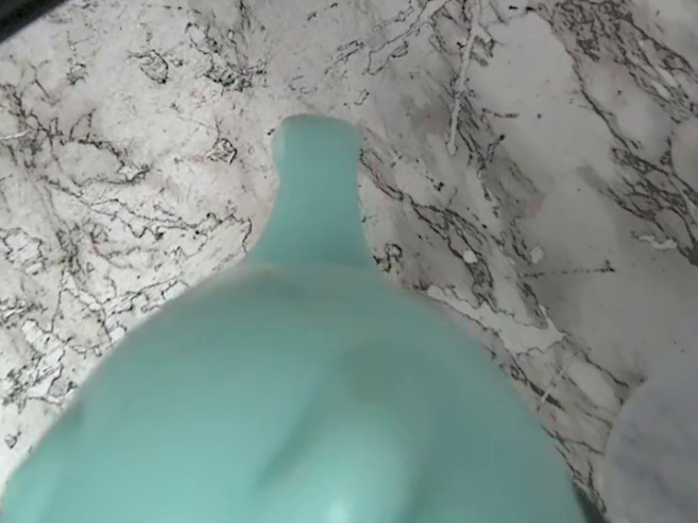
the spot at column 259, row 137 distance from viewpoint (mm): 249
line length the spot at column 3, row 233 to the spot at column 156, row 269 (mm): 54
3D distance between the spot at column 679, row 401 and the spot at column 576, row 159 (mm): 83
